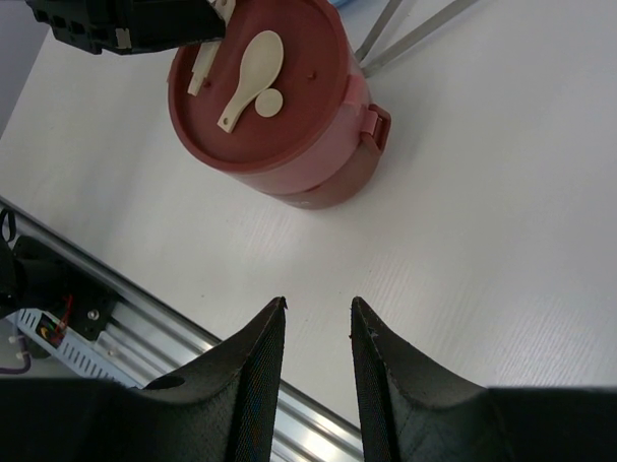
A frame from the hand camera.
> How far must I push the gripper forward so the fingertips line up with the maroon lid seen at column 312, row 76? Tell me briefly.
The maroon lid seen at column 312, row 76: 19.1 centimetres.
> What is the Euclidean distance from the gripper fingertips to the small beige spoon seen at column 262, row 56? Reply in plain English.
About 20.8 centimetres from the small beige spoon seen at column 262, row 56.
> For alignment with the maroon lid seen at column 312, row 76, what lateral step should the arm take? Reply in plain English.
0.5 centimetres left to line up with the maroon lid seen at column 312, row 76.
